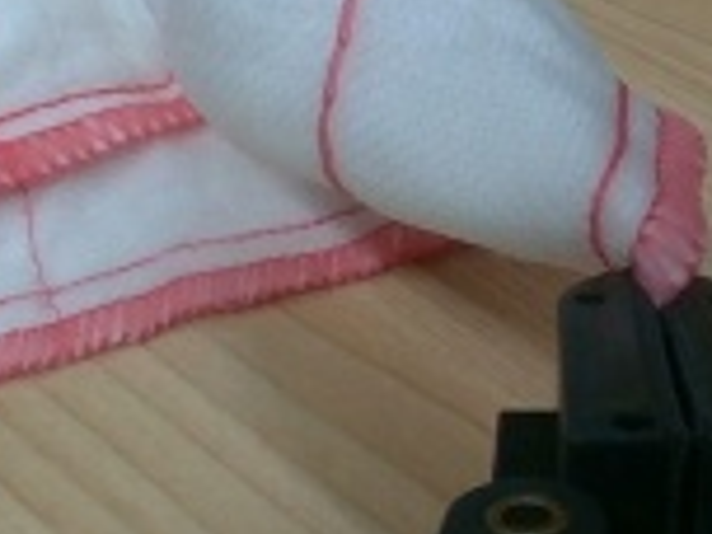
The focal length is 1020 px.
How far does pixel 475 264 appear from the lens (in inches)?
6.36

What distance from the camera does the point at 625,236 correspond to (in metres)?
0.115

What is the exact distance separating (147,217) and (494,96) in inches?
2.66

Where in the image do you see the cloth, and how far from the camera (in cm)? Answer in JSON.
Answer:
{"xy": [25, 53], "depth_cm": 17.9}

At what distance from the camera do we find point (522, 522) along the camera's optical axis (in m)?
0.073

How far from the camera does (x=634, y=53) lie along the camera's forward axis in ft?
0.599

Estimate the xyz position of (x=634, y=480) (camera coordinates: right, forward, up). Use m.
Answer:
(0.021, 0.075, -0.016)

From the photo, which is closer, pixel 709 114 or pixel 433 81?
pixel 433 81

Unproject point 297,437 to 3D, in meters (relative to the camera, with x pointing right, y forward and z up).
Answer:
(-0.008, 0.149, -0.024)

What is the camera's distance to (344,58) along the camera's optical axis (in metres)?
0.128

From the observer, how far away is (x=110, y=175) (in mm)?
168

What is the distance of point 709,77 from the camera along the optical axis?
0.179m

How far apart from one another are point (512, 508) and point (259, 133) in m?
0.083

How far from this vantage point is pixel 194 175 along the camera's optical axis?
169mm

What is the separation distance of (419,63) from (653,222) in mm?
34

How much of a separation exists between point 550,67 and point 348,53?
0.081ft
